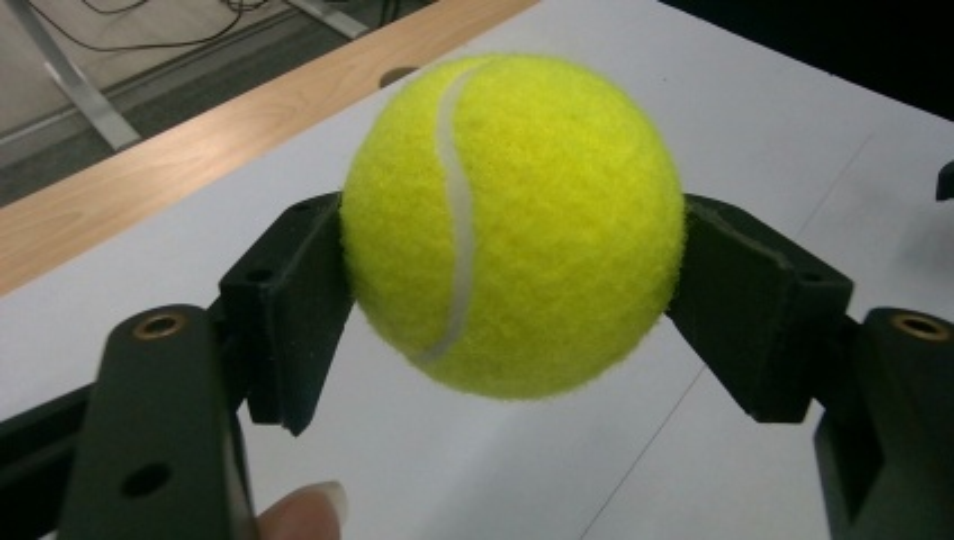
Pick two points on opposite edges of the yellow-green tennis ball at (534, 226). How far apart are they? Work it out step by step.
Real size ~ 6.7 cm
Endpoints: (343, 226), (682, 226)
Size in the image = 682 - 343 = 339 px
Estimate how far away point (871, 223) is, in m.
0.319
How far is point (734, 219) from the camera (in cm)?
9.4
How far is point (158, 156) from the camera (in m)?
0.364
